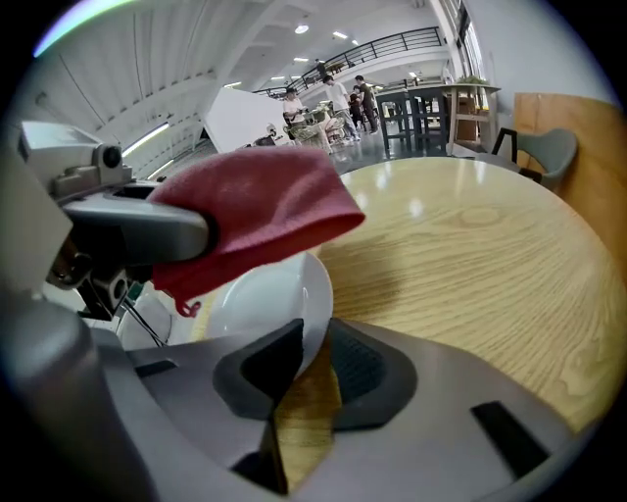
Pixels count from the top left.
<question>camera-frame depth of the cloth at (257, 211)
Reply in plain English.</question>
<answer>I'd estimate 0.097 m.</answer>
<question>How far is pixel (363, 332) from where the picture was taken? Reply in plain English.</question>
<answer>Depth: 0.062 m.</answer>
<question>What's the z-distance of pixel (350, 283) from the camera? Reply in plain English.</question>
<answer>About 0.130 m from the camera.</answer>
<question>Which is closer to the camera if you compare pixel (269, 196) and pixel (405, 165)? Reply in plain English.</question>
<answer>Closer: pixel (269, 196)</answer>
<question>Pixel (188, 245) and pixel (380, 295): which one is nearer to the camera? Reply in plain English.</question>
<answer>Going with pixel (188, 245).</answer>
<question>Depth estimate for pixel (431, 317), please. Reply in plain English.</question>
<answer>That's 0.083 m.</answer>
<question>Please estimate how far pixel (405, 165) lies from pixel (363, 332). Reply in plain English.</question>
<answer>0.312 m or so.</answer>
